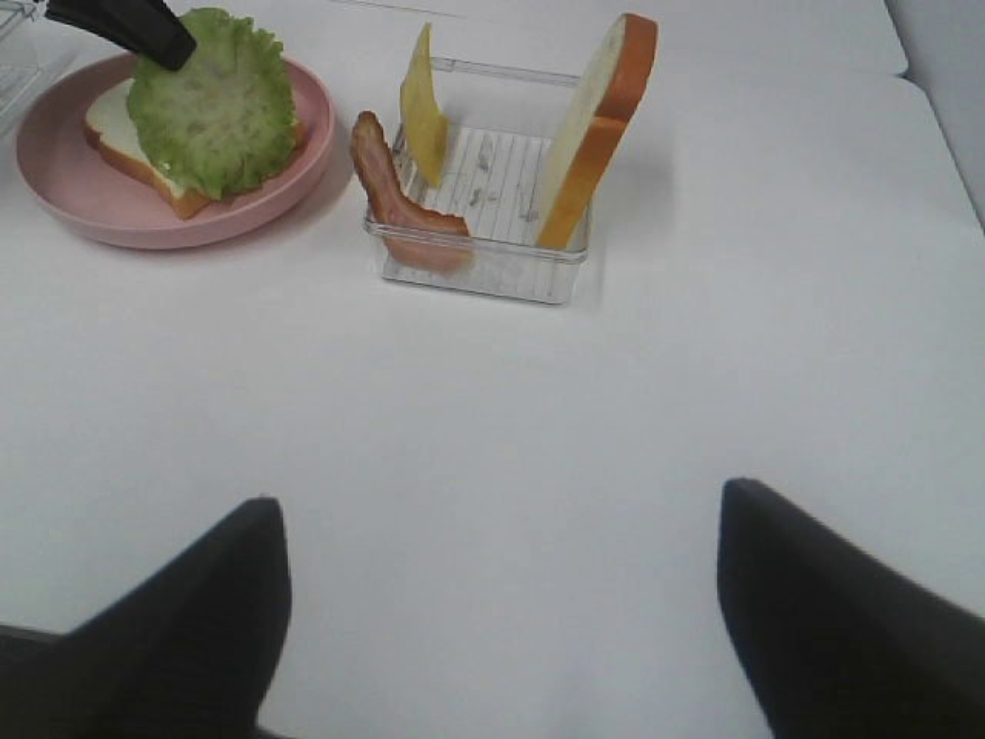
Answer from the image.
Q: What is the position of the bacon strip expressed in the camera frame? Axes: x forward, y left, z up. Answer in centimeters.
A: (45.3, 5.9, 7.9)
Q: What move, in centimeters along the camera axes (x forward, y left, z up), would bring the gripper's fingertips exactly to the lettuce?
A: (36.7, 17.6, 16.9)
